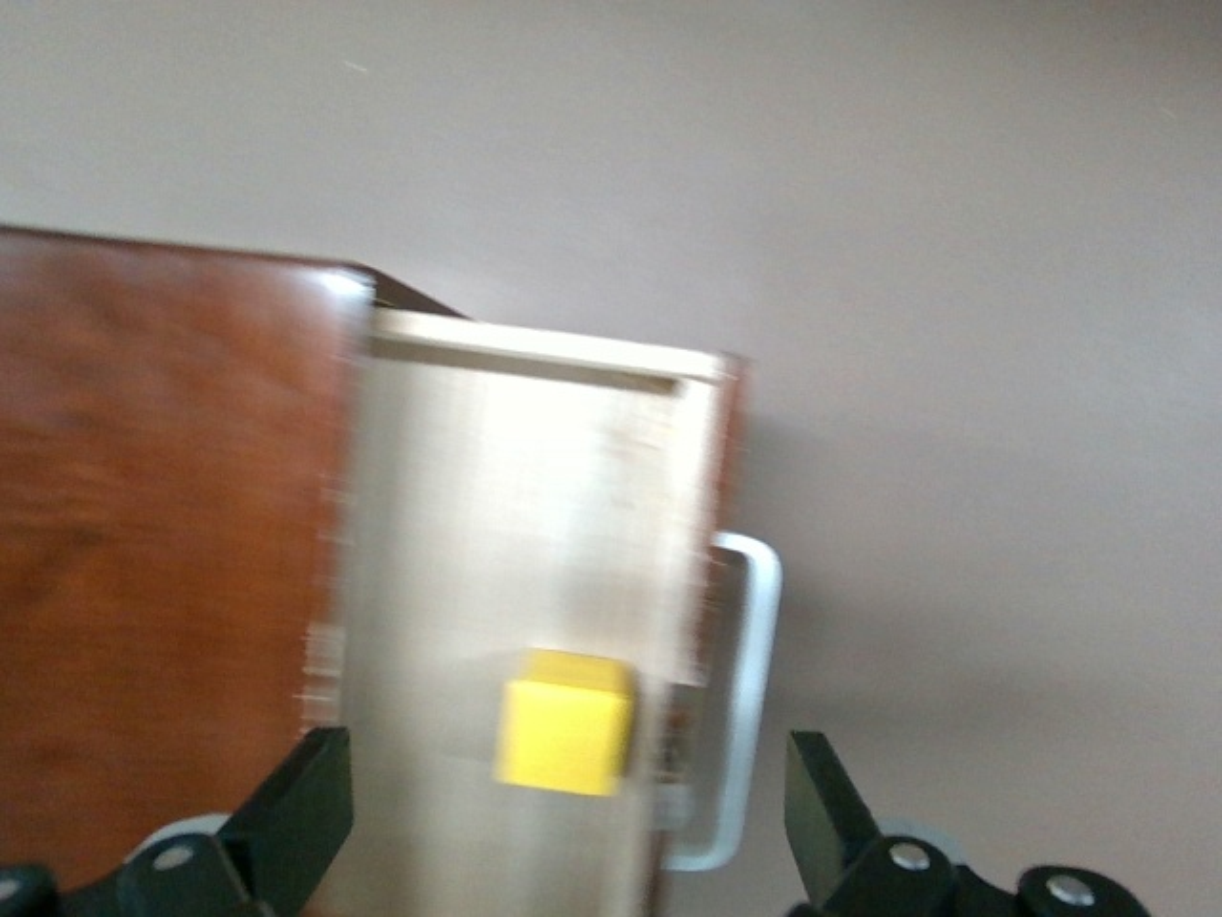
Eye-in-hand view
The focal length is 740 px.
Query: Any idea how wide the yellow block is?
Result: About 5.8 centimetres
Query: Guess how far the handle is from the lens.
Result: About 35.4 centimetres
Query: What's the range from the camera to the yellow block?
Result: About 33.1 centimetres
